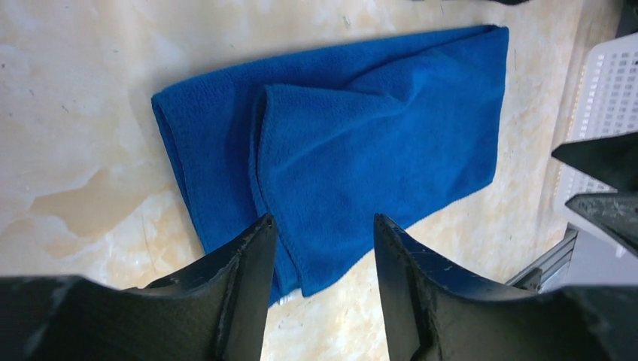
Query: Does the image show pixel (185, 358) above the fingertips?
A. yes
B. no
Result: B
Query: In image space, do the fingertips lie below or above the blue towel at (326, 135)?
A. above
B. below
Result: B
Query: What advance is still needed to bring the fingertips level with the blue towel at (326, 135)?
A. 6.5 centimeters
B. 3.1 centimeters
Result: A
